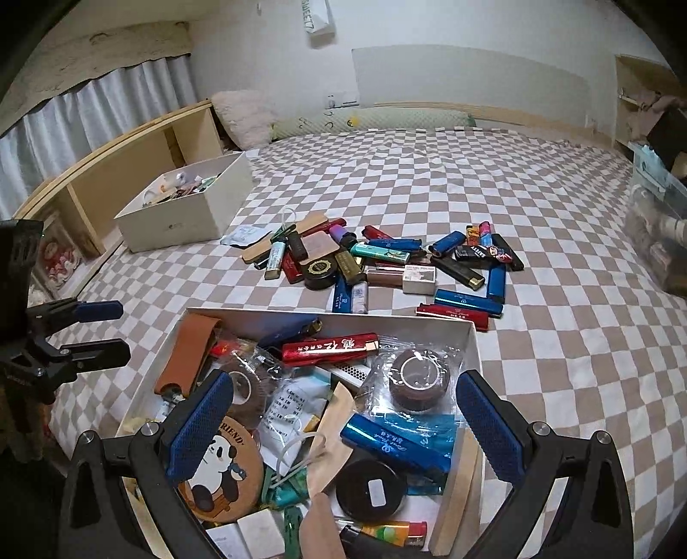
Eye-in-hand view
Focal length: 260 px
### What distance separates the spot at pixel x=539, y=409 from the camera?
~17.6 cm

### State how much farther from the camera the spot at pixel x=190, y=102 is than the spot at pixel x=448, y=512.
~84.5 cm

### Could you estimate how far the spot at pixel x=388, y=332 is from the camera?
~22.3 cm

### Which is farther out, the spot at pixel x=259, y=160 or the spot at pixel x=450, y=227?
the spot at pixel x=259, y=160

